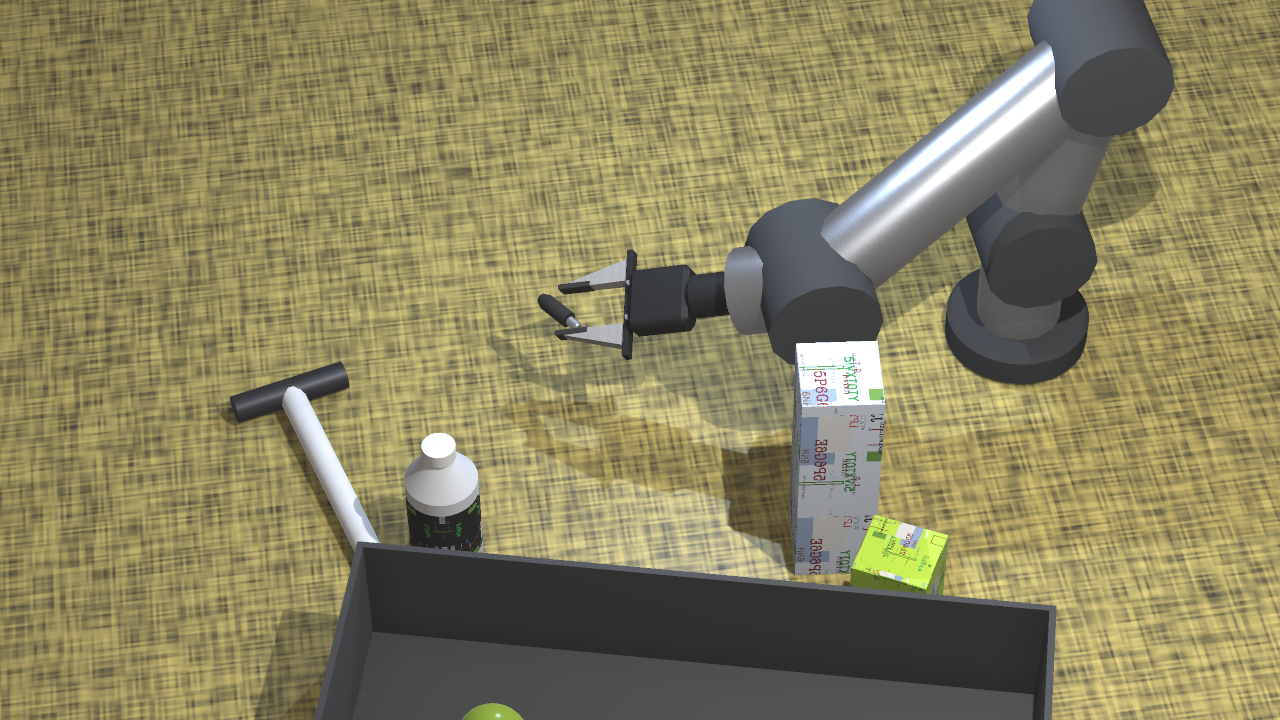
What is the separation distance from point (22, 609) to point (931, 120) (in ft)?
3.501

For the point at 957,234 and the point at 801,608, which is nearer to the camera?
the point at 801,608

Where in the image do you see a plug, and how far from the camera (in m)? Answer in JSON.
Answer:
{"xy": [558, 311], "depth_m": 2.895}

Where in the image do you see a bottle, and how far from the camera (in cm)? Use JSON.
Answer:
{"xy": [443, 498], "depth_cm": 275.8}

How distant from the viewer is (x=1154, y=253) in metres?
3.106

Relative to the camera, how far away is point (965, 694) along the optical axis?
107.55 inches

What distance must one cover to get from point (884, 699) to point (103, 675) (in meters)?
0.685

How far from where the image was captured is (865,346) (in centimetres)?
271.1

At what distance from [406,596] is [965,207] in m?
0.599

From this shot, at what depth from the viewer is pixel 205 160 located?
10.533 ft

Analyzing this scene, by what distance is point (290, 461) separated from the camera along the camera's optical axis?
292.8 centimetres

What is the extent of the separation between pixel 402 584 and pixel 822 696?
378mm

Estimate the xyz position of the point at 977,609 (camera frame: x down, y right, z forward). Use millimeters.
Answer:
(211, 286, 2657)

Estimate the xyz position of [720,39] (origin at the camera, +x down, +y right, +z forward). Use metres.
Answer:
(-0.340, 0.085, 3.332)

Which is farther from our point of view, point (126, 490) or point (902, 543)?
point (126, 490)

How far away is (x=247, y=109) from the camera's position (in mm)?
3263

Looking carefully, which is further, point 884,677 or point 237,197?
point 237,197

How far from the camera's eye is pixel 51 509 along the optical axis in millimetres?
2890

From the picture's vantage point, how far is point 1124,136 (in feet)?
10.575
